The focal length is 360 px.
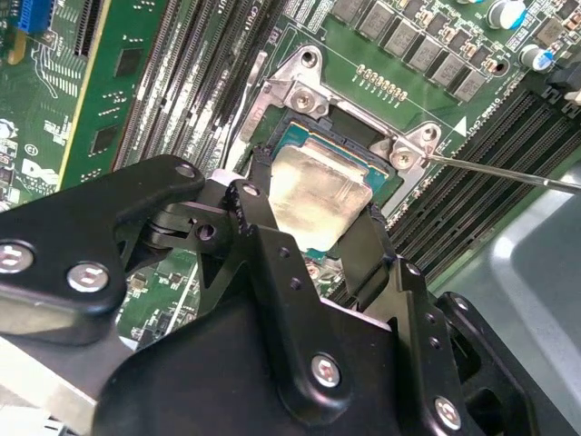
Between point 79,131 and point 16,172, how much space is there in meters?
0.07

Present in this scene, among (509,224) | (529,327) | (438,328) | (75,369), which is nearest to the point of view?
(75,369)

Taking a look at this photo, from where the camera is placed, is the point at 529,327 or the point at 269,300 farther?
the point at 529,327

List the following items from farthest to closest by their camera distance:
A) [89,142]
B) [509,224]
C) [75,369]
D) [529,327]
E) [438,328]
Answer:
[509,224] > [529,327] > [89,142] > [438,328] > [75,369]

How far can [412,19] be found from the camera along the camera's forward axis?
12.0 cm

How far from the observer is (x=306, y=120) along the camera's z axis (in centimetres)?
13.7

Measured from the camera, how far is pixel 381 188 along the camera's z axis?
0.510ft

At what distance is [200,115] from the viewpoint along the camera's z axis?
5.44 inches

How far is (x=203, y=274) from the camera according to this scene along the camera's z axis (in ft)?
0.34

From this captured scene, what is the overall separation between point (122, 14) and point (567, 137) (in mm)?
163

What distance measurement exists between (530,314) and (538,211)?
0.05m

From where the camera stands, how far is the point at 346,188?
142 millimetres

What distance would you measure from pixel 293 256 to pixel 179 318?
0.14m

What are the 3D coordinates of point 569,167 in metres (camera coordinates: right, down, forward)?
(0.118, -0.021, 0.150)

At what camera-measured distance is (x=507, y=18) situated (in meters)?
0.11

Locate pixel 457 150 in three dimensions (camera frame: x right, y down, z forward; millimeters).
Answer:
(69, -27, 146)

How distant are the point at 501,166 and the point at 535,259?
0.141ft

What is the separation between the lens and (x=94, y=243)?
0.07 metres

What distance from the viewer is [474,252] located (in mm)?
175

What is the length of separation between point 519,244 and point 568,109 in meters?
0.06

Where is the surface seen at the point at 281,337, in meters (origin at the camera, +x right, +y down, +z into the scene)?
(-0.001, 0.022, 0.065)

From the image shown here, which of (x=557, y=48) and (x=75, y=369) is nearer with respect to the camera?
(x=75, y=369)

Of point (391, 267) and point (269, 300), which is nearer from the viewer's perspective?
point (269, 300)
